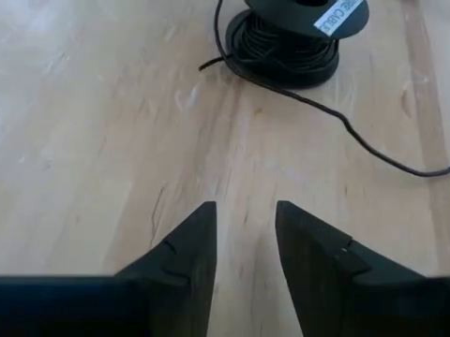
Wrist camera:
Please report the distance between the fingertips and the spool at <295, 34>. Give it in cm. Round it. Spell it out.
nine centimetres
